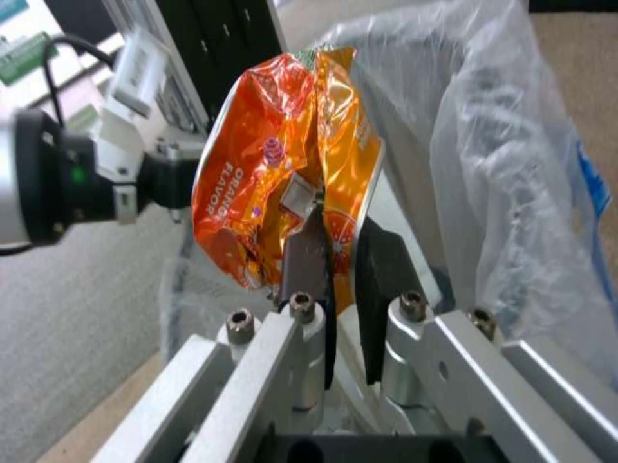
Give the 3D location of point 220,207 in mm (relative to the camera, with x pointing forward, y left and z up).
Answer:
(140, 40, 8)

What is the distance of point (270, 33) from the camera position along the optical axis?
135.9 cm

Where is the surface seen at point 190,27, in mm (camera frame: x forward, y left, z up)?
(1185, 460, 587)

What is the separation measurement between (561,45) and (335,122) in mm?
1027

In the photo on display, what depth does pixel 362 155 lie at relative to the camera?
12.1 cm

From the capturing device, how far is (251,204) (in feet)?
0.45

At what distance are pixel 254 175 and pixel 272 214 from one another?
0.02 m

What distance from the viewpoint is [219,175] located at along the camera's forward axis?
141mm

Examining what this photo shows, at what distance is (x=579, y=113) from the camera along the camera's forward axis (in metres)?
0.67

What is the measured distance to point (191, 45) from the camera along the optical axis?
1.21 metres

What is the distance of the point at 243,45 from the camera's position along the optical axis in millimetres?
1314

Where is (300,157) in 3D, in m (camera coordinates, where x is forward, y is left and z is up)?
(0.130, 0.004, 0.023)

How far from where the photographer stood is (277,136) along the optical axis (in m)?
0.14

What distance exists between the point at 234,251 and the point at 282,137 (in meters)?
0.04

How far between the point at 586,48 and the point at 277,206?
3.356 feet

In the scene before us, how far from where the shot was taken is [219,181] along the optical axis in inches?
5.56
